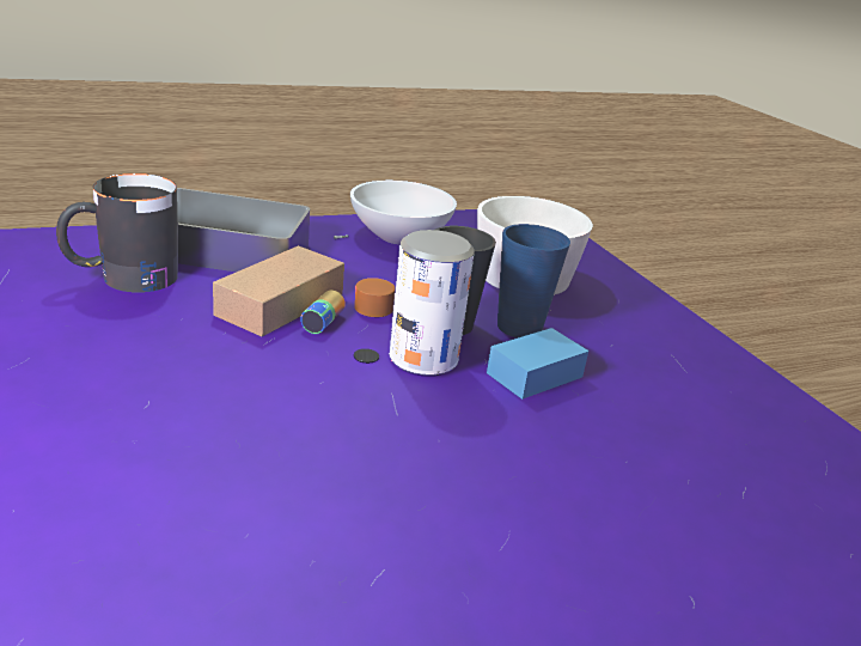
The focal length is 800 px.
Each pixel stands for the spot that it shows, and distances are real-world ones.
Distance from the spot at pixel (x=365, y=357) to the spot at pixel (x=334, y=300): 8 cm
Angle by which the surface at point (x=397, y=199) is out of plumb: 34°
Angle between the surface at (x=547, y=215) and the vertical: 8°
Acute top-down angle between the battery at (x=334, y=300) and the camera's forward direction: 15°
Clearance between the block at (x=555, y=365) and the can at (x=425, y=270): 3 cm
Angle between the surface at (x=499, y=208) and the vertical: 7°
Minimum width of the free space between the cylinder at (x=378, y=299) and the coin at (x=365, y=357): 7 cm
